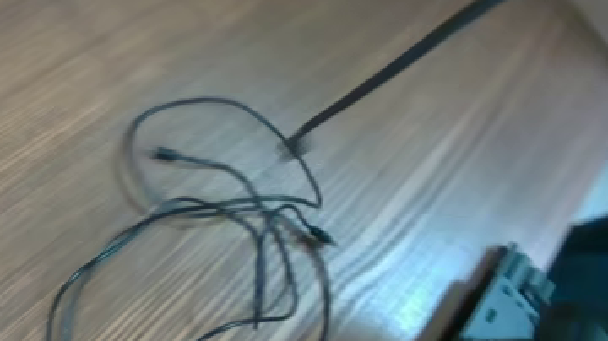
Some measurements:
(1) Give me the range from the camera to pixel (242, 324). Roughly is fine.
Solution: ~0.43 metres
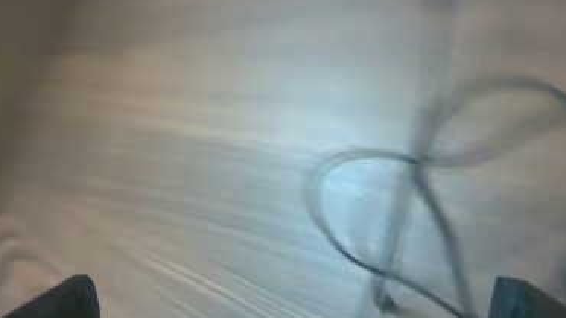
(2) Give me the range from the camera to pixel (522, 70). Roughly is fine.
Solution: ~0.35 metres
